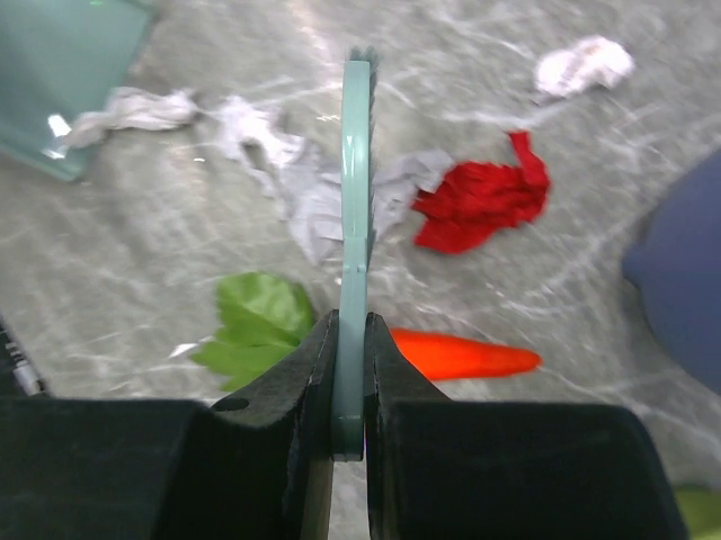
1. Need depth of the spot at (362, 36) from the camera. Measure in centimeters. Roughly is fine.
approx. 33cm
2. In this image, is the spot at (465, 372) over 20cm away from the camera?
yes
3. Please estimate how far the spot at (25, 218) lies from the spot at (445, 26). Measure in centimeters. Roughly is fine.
approx. 35cm
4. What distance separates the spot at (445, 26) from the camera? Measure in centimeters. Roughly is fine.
approx. 33cm
